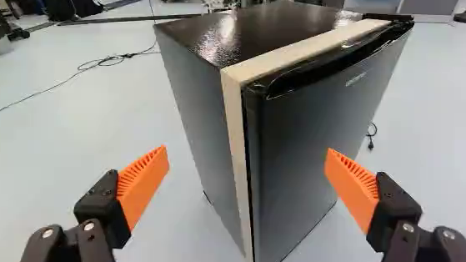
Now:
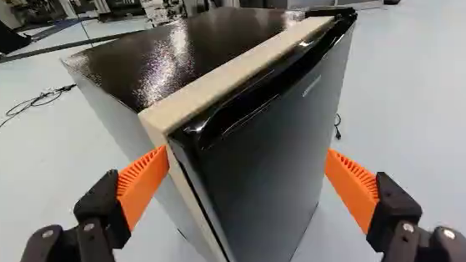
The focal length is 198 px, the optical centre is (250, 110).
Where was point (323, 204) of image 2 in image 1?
[341, 205]
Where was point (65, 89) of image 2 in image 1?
[127, 56]
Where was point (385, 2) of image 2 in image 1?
[455, 18]
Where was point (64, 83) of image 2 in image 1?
[127, 51]
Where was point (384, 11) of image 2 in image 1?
[452, 27]
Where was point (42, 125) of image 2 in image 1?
[106, 83]
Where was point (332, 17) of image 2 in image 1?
[388, 22]
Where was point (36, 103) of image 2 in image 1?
[102, 63]
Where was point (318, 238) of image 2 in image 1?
[330, 233]
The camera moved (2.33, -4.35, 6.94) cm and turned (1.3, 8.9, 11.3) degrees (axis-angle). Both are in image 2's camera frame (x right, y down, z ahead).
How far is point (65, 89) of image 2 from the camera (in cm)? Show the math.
Same point in image 1: (127, 56)
Lens distortion: small
With the camera's turn undone = (127, 56) rotated by (-1.3, -8.9, -11.3) degrees = (71, 86)
Disparity in x = 71 − 65 = 6 px, too small to triangulate
Depth ≈ 210.1 cm
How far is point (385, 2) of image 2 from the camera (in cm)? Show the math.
Same point in image 1: (455, 18)
Lens distortion: too large to triangulate
Depth ≈ 369.9 cm
